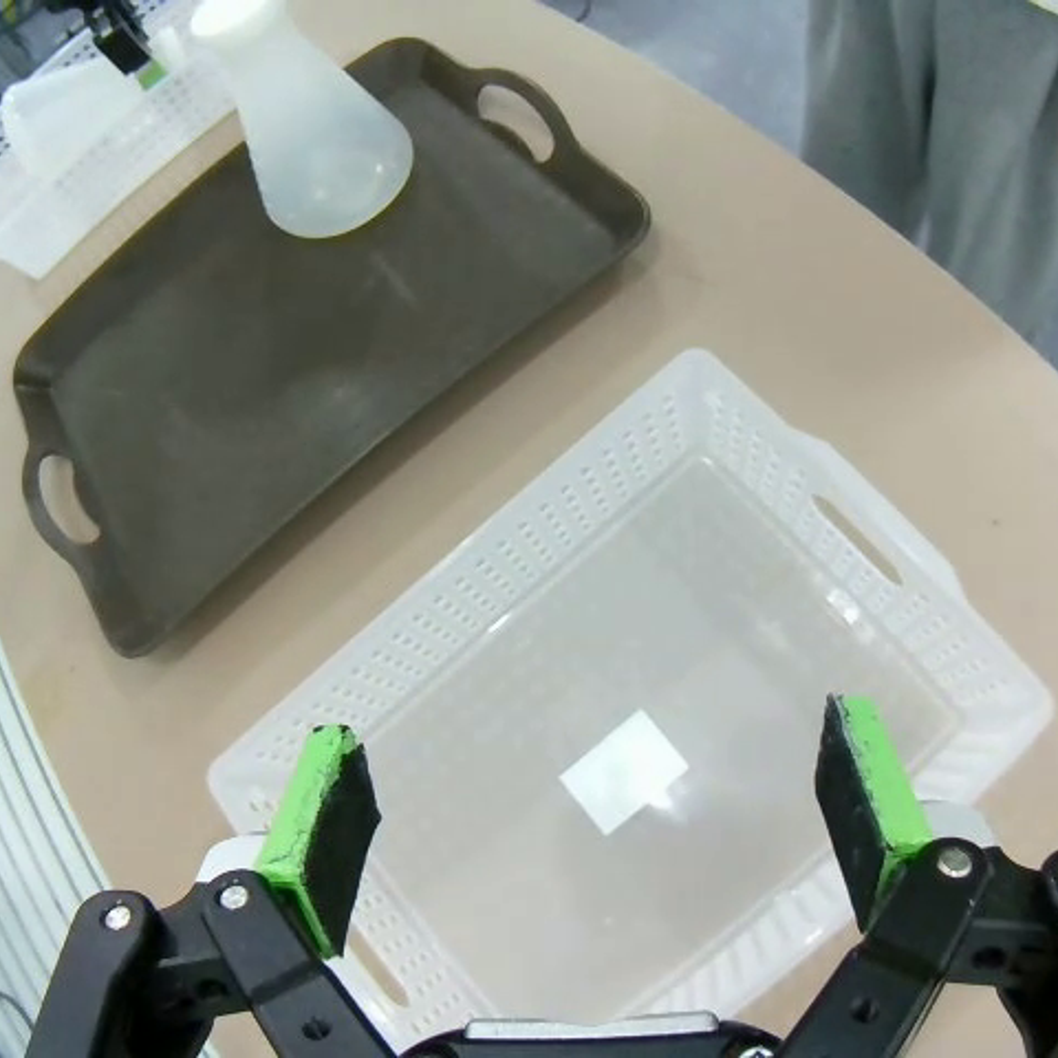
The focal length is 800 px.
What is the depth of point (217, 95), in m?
0.513
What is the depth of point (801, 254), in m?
0.424
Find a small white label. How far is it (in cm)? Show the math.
Position in the image: (627, 776)
Endpoints: (585, 809), (669, 742)
Span in the image = √((669 - 585)² + (809 - 742)²) = 107 px
Physical span ≈ 5.1 cm
Distance from the camera = focal length × physical span / span in the image = 800 × 5.1 / 107 = 38.1 cm
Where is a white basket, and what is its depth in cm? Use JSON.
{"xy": [691, 490], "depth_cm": 39.5}
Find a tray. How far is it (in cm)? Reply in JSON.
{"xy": [234, 362], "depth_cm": 46.3}
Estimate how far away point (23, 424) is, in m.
0.454
